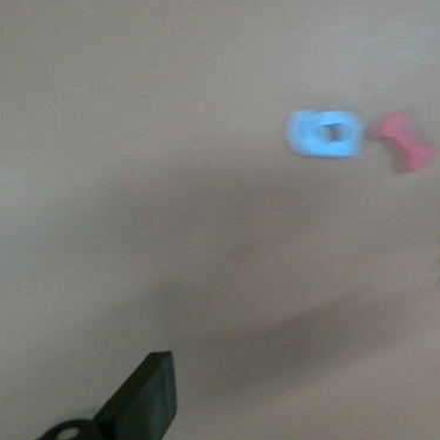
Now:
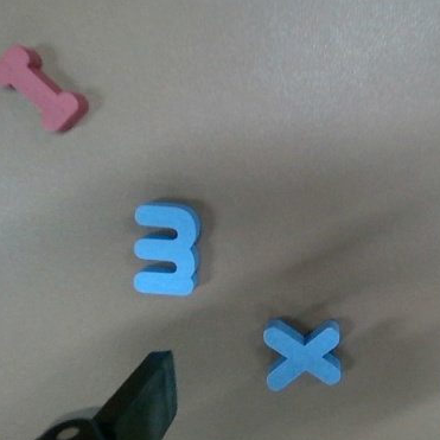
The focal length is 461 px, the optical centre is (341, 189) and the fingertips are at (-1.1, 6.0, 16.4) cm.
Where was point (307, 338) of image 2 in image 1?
out of view
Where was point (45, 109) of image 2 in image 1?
[402, 155]
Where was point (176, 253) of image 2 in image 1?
out of view
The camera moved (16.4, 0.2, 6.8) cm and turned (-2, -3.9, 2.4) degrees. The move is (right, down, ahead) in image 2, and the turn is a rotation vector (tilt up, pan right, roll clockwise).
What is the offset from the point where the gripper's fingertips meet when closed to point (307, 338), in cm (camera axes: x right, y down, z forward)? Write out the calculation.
In image 1: out of view, so can't triangulate
Depth ≈ 19.3 cm
Right of the camera = (x − centre x) × depth / focal length = (307 − 341) × 19.3 / 461 = -1.4 cm
Down from the camera = (y − centre y) × depth / focal length = (338 − 189) × 19.3 / 461 = 6.2 cm
Offset = (right, down, depth) − fingertips = (-1.4, 6.2, 19.3) − (-1.1, 6.0, 16.4) = (-0.3, 0.2, 2.9) cm
Between the fingers? no
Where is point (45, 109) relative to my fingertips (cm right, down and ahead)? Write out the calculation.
In image 1: (402, 155)
Lens distortion: small
With the camera's turn undone = (402, 155) rotated by (2, 3.9, -2.4) degrees = (433, 135)
Shift in x = 433 − 45 = 388 px
Pixels from centre = 433 − 341 = 92 px
Depth = (focal length × move right − pixels from centre × move ahead) / shift = (461 × 16.4 − 92 × 6.8) / 388 = (7560.4 − 625.6) / 388 = 6934.8 / 388 = 17.9 cm
Right of the camera ≈ -11.7 cm
Down from the camera ≈ -3.1 cm
Offset = (right, down, depth) − fingertips = (-11.7, -3.1, 17.9) − (-1.1, 6.0, 16.4) = (-10.6, -9.1, 1.5) cm
Between the fingers? no
